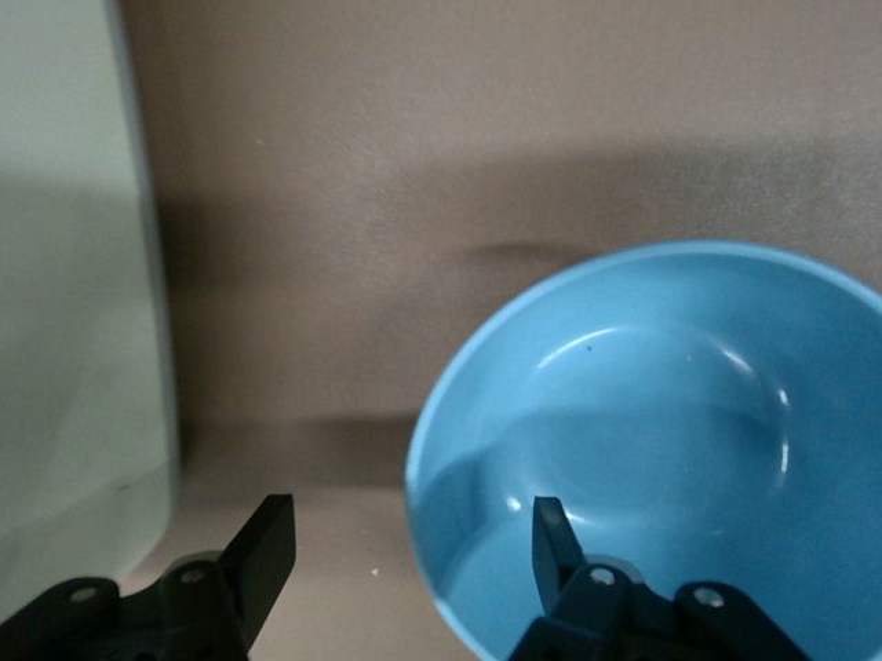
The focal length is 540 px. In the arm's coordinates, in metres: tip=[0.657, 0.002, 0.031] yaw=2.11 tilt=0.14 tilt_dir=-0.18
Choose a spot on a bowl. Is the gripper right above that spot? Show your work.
Bowl: at (684, 389)
Spot straight below the gripper: (426, 485)
Gap right in the picture ≈ 0.086 m
Gap up in the picture ≈ 0.042 m
Picture right, in the arm's axes = (cos(yaw), sin(yaw)) = (cos(2.11), sin(2.11)) = (-0.513, 0.858)
Picture up, in the arm's axes = (-sin(yaw), cos(yaw)) = (-0.858, -0.513)
Move = gap right × picture right + gap up × picture up = 0.086 × (-0.513, 0.858) + 0.042 × (-0.858, -0.513) = (-0.080, 0.052) m
Target = tip + move = (0.657, 0.002) + (-0.080, 0.052) = (0.577, 0.054) m
Length of the move = √((-0.080)² + 0.052²) = 0.095 m
Lined up (within 0.02 m)? 0.095 ≥ 0.02, so no
